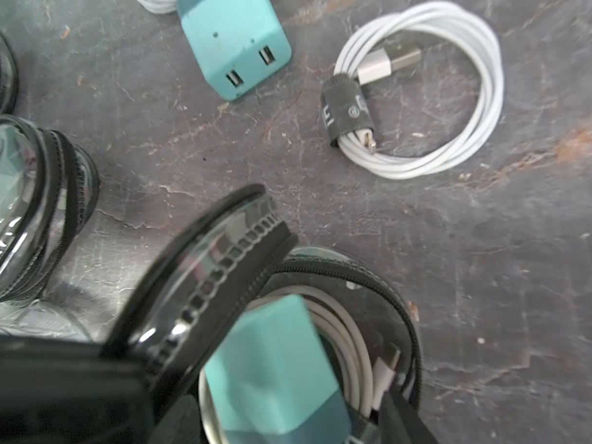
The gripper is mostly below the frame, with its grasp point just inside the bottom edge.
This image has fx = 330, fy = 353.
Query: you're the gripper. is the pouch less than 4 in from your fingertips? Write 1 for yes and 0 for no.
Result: 1
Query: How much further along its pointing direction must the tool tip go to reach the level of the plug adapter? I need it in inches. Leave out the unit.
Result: 4.0
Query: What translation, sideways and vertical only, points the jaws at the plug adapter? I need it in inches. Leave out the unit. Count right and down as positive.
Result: [-0.9, -3.8]
